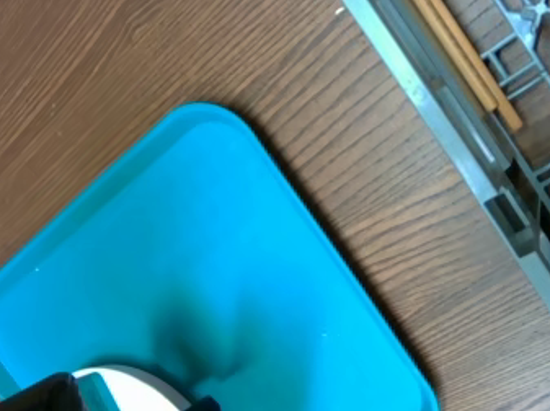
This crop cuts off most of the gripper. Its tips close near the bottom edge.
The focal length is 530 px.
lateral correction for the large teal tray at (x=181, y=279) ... left
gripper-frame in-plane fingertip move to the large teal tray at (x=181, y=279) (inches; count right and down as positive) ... -5, 6
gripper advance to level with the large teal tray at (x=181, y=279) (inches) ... 11
